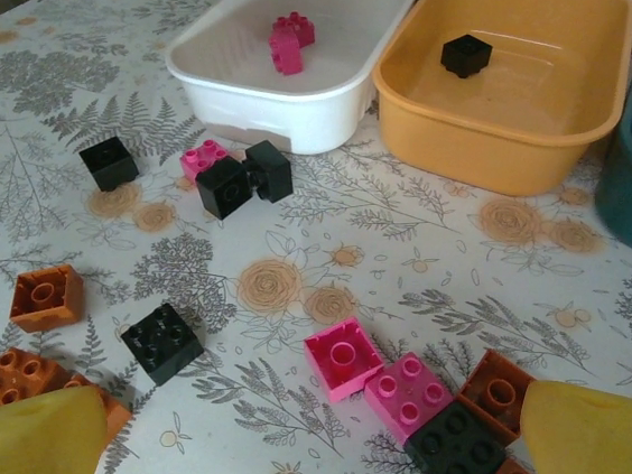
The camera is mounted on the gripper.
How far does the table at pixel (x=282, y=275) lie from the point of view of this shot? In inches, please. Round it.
11 inches

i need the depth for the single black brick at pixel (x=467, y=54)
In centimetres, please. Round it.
39 centimetres

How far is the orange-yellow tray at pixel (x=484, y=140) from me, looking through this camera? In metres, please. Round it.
0.28 metres

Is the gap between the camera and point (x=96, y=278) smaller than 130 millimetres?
Nope

